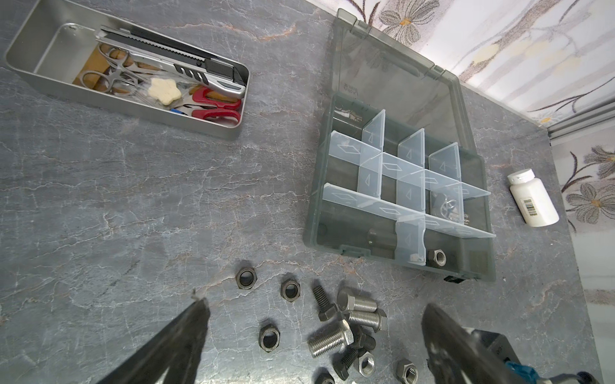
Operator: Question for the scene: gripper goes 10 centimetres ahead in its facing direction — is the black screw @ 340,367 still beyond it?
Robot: No
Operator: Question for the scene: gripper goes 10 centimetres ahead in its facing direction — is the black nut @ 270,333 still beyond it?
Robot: No
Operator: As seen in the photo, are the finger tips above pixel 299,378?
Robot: Yes
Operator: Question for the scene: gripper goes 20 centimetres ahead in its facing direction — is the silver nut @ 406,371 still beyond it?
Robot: No
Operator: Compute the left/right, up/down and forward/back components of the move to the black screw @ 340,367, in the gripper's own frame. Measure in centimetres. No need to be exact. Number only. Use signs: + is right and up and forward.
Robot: 3, -19, 7
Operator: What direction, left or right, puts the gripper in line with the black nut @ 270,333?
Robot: left
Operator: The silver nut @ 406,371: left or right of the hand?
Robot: right
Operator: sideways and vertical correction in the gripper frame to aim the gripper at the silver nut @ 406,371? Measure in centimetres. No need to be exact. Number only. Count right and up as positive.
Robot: 12, -24
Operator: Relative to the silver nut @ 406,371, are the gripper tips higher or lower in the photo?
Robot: Higher
